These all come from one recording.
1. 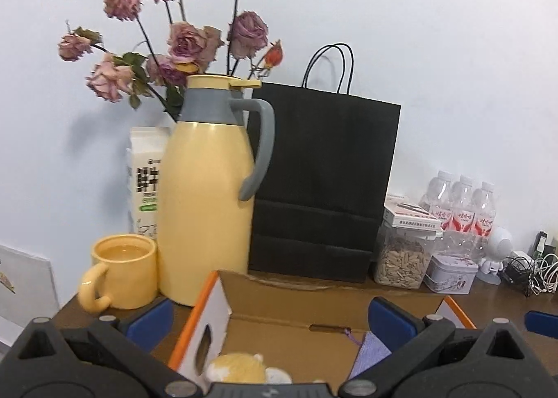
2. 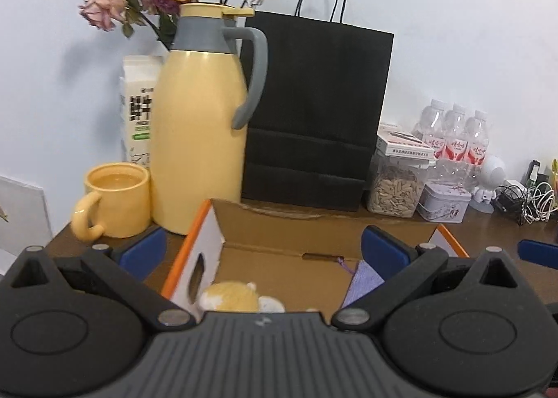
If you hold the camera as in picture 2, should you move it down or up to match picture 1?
up

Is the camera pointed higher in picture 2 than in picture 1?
no

